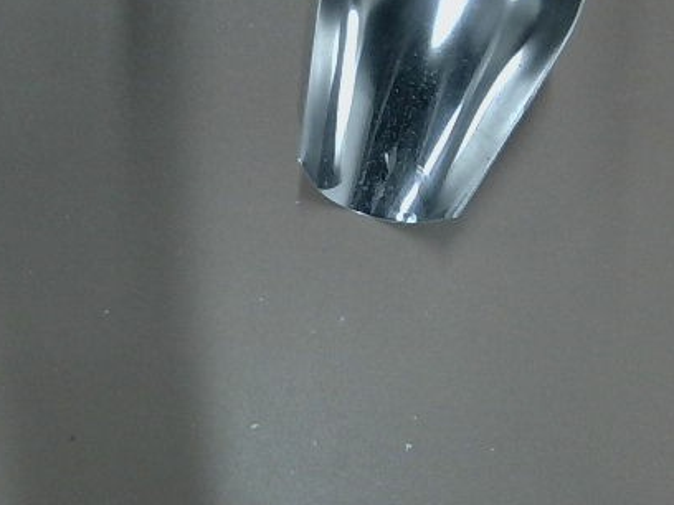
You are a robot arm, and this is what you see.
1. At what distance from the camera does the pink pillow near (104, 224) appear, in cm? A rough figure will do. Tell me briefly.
I can't see the pink pillow here.
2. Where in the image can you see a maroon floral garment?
There isn't a maroon floral garment in this view.
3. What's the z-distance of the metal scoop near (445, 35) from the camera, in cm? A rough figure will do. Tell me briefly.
That's 29 cm.
